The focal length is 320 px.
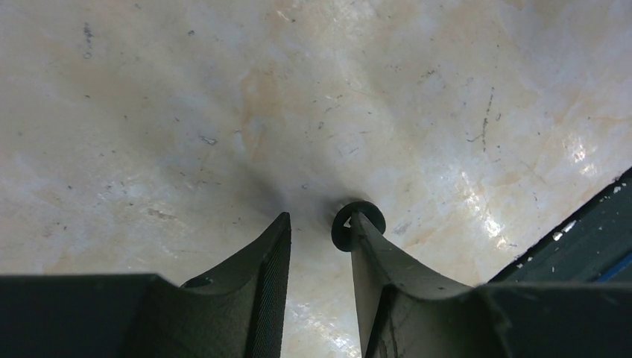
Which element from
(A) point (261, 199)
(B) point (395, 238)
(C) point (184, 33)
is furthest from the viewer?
(B) point (395, 238)

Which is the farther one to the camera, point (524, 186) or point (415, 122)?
point (524, 186)

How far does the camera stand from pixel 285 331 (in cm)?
17.8

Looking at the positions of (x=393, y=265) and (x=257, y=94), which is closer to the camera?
(x=393, y=265)

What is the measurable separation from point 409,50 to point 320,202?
0.079 m

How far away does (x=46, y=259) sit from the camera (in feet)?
0.437

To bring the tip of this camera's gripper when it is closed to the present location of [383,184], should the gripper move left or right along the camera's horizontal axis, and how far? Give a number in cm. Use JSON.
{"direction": "right", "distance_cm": 3.1}

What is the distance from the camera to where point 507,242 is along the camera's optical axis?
0.195 meters

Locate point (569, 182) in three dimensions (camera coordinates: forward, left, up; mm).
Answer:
(189, -147, -2)

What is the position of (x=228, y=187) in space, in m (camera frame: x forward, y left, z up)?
(0.141, 0.041, -0.004)

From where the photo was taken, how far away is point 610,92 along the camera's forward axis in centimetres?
17.3

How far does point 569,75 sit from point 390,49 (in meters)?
0.101

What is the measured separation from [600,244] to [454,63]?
0.172m

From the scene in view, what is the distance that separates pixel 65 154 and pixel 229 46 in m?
0.074

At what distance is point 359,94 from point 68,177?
0.121 metres

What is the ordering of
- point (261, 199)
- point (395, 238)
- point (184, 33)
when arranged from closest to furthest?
point (184, 33), point (261, 199), point (395, 238)

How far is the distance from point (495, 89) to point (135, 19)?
15.6cm

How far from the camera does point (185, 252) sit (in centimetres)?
14.7

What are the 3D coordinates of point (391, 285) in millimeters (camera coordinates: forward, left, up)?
(71, -15, -23)

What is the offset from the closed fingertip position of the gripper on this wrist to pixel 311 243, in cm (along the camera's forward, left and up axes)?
(1.2, 0.5, -1.3)

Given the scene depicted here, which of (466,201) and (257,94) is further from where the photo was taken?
(466,201)

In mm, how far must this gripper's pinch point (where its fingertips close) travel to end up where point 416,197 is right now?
53

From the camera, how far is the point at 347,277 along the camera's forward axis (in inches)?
6.88

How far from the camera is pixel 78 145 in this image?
121mm

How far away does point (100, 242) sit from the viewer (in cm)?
13.6

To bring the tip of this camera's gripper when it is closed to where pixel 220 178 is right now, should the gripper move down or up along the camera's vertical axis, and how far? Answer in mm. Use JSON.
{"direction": "up", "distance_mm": 20}

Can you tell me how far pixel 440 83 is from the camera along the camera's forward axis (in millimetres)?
147
